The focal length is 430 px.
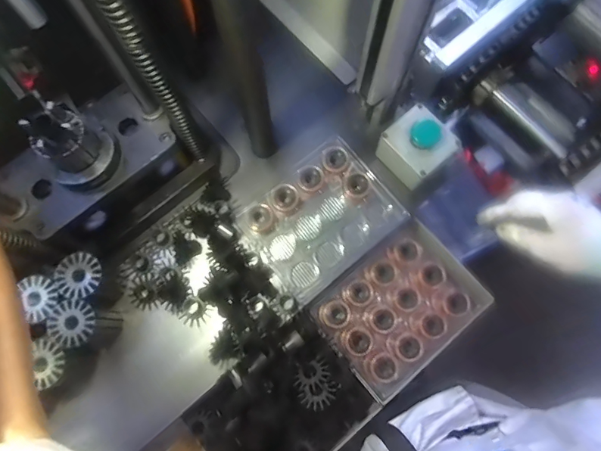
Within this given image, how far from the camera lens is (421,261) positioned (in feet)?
1.994

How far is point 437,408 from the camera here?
545 mm

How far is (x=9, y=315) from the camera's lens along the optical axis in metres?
0.260

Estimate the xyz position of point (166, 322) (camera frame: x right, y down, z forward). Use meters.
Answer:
(-0.175, 0.128, 0.563)

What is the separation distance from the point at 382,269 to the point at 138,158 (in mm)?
354

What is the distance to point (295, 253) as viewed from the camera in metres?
0.580

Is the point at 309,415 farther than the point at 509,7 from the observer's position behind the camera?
No

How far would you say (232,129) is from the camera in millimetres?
679

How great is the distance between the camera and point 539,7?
2.027ft

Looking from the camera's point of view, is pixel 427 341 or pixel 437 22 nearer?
pixel 427 341

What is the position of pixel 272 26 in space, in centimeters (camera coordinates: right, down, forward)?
(-4.1, -29.3, 63.1)

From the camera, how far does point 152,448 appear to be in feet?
1.745

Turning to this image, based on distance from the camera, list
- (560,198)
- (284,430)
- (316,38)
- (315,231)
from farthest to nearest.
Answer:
(316,38), (315,231), (284,430), (560,198)

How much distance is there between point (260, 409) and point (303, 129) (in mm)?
422

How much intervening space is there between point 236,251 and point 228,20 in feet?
0.951

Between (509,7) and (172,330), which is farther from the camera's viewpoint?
(509,7)

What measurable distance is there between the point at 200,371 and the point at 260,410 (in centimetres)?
9.2

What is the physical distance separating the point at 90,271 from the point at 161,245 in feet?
0.348

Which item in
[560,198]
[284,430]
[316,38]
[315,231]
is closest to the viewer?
[560,198]

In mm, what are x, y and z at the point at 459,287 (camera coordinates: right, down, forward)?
(224, 88, 607)

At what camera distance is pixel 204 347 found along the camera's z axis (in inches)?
21.91

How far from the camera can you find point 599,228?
0.423 m

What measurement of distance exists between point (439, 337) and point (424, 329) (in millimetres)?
23
